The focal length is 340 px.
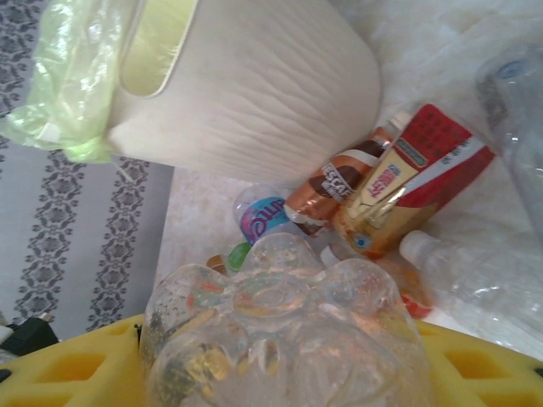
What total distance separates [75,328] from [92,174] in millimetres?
328

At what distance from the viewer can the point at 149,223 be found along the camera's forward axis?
2.616ft

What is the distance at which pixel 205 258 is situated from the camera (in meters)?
0.603

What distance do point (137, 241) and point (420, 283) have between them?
662 millimetres

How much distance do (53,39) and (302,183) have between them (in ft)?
0.842

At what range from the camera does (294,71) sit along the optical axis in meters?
0.284

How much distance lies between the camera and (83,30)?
18.2cm

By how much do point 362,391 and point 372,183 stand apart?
0.256 meters

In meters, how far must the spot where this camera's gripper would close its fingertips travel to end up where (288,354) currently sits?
0.027

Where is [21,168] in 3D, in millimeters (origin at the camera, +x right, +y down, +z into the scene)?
(-477, -74, 630)

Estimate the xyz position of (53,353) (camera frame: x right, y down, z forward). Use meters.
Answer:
(-0.047, 0.031, 0.071)

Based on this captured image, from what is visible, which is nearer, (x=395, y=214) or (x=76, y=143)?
(x=76, y=143)

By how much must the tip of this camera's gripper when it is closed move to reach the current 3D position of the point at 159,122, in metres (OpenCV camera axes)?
(-0.084, -0.098, 0.154)

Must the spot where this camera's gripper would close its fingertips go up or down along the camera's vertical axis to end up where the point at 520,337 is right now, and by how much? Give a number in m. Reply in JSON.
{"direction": "down", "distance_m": 0.065}

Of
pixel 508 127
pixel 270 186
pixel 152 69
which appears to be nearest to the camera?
pixel 152 69

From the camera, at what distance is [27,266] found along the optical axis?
0.637m

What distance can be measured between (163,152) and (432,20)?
31.5 centimetres

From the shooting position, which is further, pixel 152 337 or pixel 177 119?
pixel 177 119

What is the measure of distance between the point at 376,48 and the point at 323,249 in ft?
0.828

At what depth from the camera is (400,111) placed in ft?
1.197

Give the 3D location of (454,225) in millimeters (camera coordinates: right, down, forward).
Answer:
(167, 16, 304)

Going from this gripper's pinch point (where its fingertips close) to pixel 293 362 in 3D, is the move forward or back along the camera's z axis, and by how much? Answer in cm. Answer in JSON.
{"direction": "back", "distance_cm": 2.7}

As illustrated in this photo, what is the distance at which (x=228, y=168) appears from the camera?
341 mm

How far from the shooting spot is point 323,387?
0.206ft

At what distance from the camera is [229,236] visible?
1.835 ft

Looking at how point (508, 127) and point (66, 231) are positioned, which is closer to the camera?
point (508, 127)

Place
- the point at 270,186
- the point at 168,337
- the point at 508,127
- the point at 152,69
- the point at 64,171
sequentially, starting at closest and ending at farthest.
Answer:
the point at 168,337 → the point at 152,69 → the point at 508,127 → the point at 270,186 → the point at 64,171
